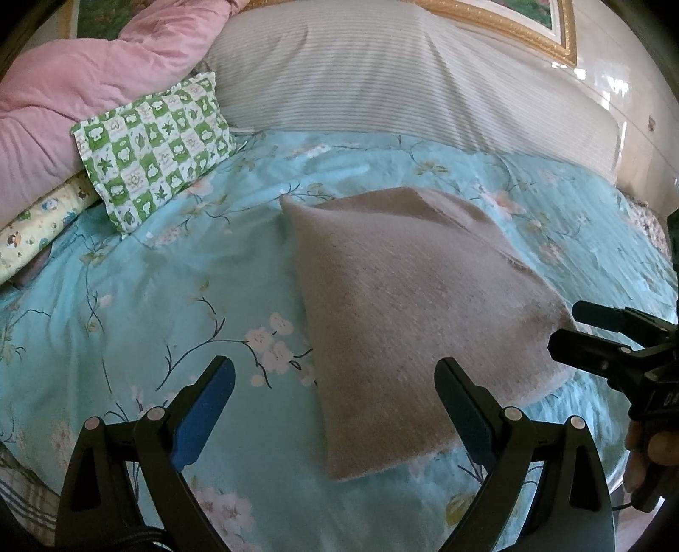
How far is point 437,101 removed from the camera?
45.9 centimetres

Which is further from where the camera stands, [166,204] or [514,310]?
[166,204]

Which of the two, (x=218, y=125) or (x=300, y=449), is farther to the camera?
(x=218, y=125)

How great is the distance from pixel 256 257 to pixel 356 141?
368mm

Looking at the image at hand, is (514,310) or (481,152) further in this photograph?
(481,152)

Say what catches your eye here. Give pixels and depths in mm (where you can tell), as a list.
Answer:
- bed (169,289): 243 mm
- pink quilt (85,98)

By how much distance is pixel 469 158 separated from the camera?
48.6cm

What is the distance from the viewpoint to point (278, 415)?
16.8 cm

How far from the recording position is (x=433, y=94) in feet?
1.470

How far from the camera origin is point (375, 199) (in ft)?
1.025

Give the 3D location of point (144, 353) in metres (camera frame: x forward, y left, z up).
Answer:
(0.186, 0.172, -0.061)

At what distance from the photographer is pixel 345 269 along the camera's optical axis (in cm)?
19.5

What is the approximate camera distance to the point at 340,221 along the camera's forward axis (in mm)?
243

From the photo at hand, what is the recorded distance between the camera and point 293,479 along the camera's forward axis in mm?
135

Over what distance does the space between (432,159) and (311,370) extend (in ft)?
1.521

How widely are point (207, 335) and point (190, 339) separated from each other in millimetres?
16

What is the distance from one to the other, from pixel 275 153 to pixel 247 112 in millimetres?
170

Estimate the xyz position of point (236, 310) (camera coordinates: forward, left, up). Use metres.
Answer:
(0.231, 0.091, -0.023)
